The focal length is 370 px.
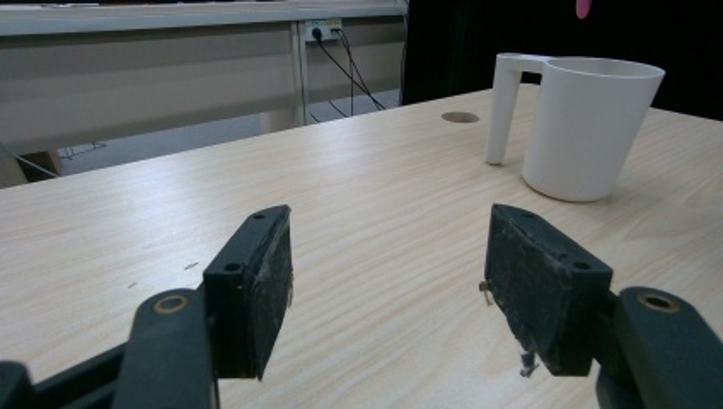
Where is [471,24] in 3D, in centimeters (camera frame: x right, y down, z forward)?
(37.2, -61.0, 124.5)

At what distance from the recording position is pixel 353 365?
0.17m

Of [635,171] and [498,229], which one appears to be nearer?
[498,229]

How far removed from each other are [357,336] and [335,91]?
1588 mm

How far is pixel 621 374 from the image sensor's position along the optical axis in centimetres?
6.2

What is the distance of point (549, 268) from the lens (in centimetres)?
7.5

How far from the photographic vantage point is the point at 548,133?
10.96 inches

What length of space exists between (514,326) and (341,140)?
0.34 metres

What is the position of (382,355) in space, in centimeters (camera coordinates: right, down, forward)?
(1.0, 7.1, 17.4)

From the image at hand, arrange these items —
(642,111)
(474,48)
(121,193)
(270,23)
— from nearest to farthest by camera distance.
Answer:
(642,111) < (121,193) < (474,48) < (270,23)

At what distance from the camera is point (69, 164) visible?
6.079ft

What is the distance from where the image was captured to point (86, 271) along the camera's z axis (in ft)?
0.73

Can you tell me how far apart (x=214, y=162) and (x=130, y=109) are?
1160 millimetres

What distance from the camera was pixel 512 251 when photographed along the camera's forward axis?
90mm

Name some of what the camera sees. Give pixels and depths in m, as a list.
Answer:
- cup [587, 128]: 0.258 m

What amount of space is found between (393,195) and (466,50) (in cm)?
116.6

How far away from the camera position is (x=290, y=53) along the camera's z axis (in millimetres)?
1495

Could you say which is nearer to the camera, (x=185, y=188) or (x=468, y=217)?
(x=468, y=217)
